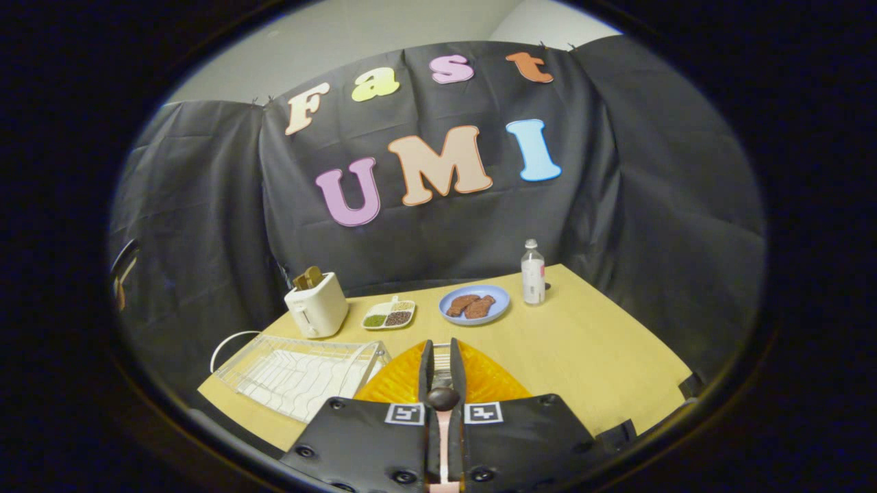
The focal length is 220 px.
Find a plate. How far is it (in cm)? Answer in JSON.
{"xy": [482, 289], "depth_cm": 68.8}
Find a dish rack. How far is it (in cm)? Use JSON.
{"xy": [288, 372], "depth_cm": 39.9}
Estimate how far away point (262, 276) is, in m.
0.938
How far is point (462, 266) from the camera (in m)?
0.920
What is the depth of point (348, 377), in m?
0.385
